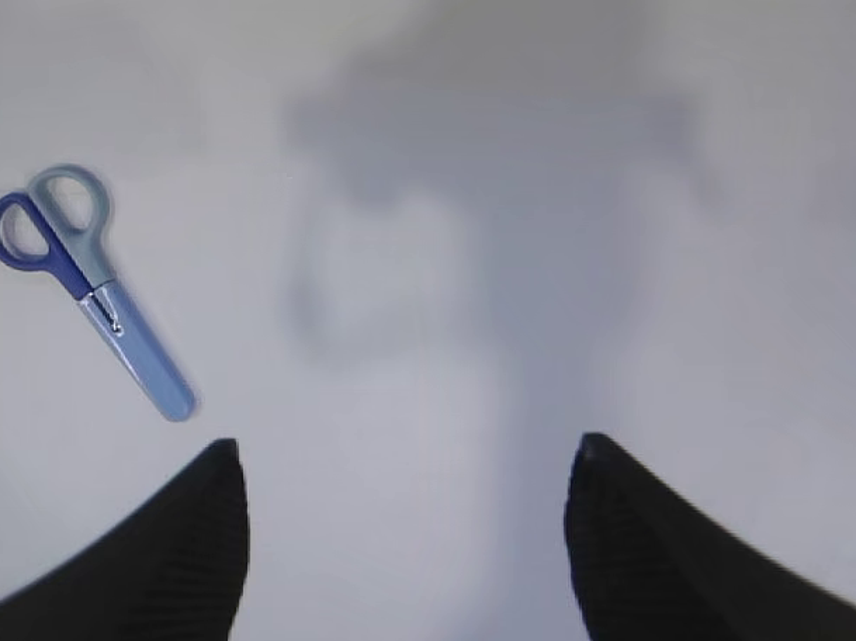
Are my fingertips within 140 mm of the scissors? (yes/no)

No.

